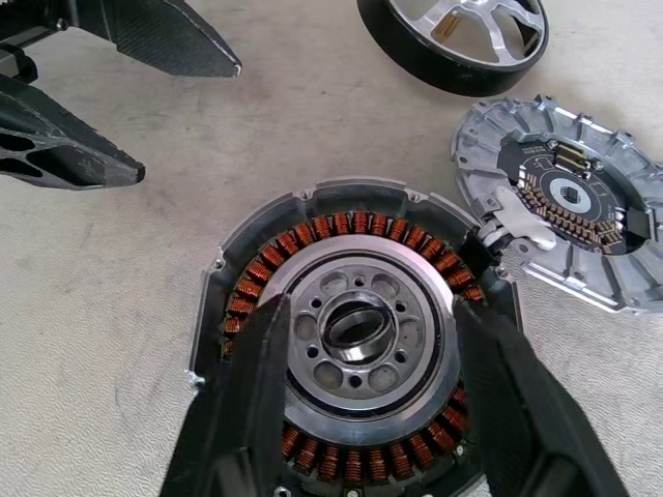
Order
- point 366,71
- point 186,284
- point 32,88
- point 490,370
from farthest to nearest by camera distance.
point 366,71 > point 186,284 > point 32,88 > point 490,370

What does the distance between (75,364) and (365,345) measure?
100mm

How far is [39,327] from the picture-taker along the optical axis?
0.469 feet

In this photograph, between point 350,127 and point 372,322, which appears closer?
point 372,322

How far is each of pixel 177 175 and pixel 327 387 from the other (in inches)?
4.23

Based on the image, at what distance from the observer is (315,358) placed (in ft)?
0.372

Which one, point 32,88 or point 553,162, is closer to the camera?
point 32,88

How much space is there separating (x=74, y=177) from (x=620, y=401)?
6.94 inches

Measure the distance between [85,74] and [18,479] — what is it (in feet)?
0.559

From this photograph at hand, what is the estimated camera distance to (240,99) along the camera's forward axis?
0.599 feet

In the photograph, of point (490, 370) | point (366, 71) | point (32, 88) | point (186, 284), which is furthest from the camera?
point (366, 71)

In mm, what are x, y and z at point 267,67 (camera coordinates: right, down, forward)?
(-27, -85, 190)

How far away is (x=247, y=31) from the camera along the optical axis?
0.659 feet

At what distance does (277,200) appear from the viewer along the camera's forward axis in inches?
5.15

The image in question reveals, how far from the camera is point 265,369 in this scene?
2.80 inches

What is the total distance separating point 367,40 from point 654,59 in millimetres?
136

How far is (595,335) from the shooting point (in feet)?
0.450

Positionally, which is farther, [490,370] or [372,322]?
[372,322]

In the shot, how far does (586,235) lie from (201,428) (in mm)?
130

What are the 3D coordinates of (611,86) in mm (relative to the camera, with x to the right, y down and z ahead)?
(130, -74, 183)

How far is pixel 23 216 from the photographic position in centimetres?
16.2

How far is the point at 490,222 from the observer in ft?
0.395

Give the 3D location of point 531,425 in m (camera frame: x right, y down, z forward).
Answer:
(0.031, 0.027, 0.061)
